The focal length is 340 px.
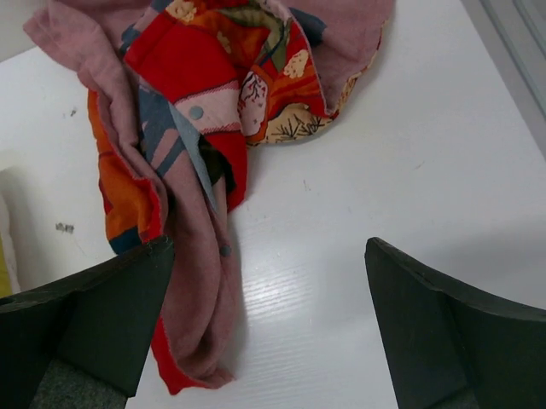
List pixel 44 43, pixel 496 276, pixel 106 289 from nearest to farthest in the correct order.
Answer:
pixel 106 289, pixel 496 276, pixel 44 43

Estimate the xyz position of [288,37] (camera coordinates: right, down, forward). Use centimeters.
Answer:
(0.8, -16.8, 33.9)

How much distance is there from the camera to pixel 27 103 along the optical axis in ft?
1.633

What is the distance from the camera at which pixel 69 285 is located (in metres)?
0.089

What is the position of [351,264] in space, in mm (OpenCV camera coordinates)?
(72, 64, 343)

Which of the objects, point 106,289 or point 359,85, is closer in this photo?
point 106,289

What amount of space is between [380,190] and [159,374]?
0.294 meters

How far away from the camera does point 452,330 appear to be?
7.4 cm

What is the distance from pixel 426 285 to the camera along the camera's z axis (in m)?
0.090

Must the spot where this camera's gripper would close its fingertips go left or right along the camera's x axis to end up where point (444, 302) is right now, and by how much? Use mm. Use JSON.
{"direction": "right", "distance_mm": 45}

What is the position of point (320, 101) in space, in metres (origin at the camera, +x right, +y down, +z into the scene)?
(0.040, -0.101, 0.337)

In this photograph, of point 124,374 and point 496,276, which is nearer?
point 124,374

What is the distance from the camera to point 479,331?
0.210 ft

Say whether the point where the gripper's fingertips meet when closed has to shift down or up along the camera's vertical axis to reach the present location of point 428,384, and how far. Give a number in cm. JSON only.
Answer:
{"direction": "down", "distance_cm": 2.8}

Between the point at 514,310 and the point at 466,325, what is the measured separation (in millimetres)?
12

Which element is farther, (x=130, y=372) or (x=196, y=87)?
(x=196, y=87)

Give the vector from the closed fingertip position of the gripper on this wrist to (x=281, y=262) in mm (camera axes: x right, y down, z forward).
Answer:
(6, 45, 210)

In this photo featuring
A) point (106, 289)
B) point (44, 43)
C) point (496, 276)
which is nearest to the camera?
point (106, 289)

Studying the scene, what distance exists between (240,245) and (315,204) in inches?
3.73

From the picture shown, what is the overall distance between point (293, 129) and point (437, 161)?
6.02 inches

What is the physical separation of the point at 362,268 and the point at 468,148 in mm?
165

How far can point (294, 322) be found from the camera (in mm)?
343

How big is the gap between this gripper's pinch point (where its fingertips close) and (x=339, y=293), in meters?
0.214

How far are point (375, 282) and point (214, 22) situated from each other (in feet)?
1.118

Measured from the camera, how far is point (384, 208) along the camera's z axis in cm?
34.7

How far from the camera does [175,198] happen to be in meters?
0.359

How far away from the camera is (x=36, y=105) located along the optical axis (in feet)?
1.619
